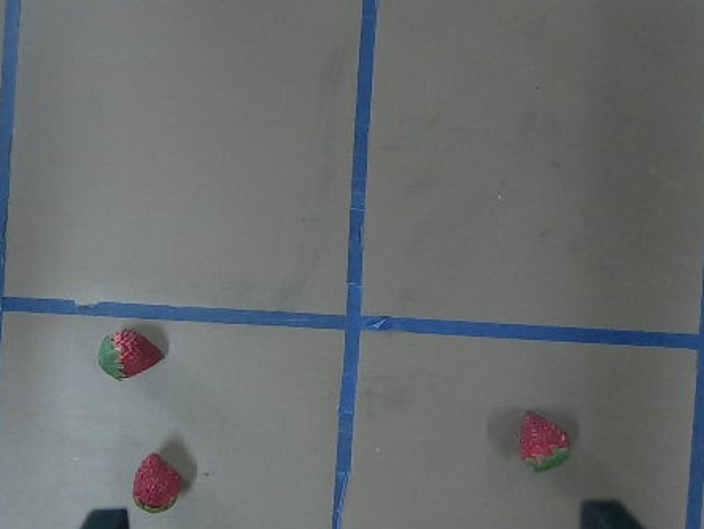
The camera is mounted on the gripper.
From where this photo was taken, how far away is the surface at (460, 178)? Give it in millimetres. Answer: Roughly 501 mm
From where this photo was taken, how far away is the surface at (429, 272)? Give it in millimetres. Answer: Roughly 501 mm
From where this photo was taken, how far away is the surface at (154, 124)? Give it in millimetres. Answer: Roughly 489 mm
